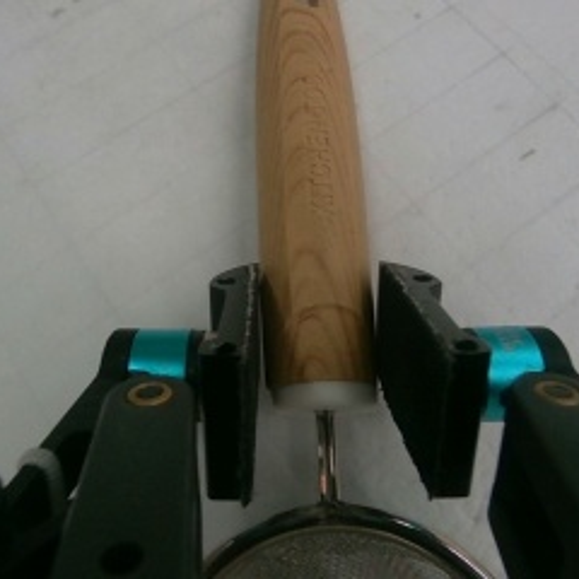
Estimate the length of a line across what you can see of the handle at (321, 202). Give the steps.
True size ≈ 2.0 cm
Edges: (258, 207), (366, 200)
Size in the image = √((366 - 258)² + (207 - 200)²) = 108 px
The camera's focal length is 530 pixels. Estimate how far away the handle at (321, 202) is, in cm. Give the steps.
Distance = focal length × true size / size in the image = 530 × 2.0 / 108 = 9.8 cm
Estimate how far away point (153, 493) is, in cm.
5.3
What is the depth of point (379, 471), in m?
0.105
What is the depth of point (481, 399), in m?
0.068
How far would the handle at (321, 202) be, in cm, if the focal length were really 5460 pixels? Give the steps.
Distance = focal length × true size / size in the image = 5460 × 2.0 / 108 = 101.1 cm
